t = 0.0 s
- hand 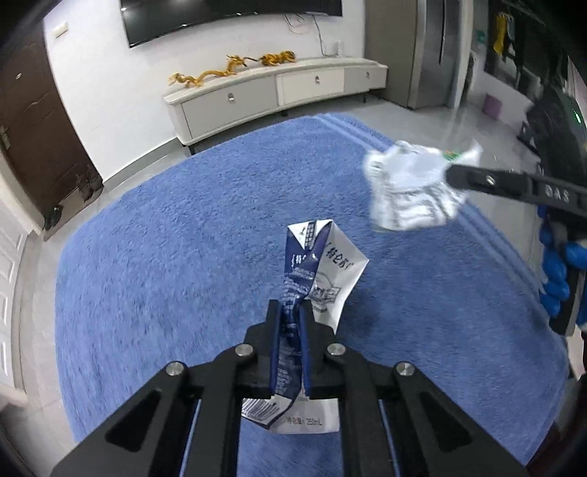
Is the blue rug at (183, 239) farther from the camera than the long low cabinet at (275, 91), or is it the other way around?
The long low cabinet is further.

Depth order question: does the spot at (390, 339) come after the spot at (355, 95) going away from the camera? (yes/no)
no

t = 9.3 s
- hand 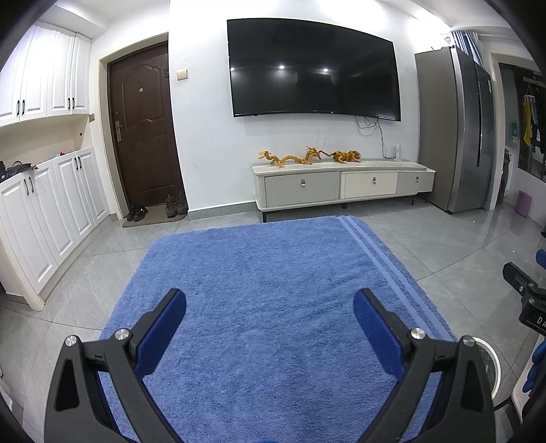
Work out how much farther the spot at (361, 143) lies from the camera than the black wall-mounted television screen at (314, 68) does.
It's 0.433m deeper.

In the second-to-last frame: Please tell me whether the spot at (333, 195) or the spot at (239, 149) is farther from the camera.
It would be the spot at (239, 149).

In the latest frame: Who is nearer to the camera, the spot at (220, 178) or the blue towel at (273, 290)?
The blue towel at (273, 290).

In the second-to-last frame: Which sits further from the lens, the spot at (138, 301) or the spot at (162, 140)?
The farther one is the spot at (162, 140).

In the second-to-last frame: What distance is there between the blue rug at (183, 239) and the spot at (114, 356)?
Looks like 0.151m.

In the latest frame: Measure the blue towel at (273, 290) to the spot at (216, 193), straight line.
Straight line: 1.492m.

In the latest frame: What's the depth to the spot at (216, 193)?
Approximately 1.718m.

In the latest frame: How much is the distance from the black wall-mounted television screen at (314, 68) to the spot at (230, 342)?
The distance is about 1.800m.

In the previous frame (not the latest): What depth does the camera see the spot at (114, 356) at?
The depth is 0.153m.

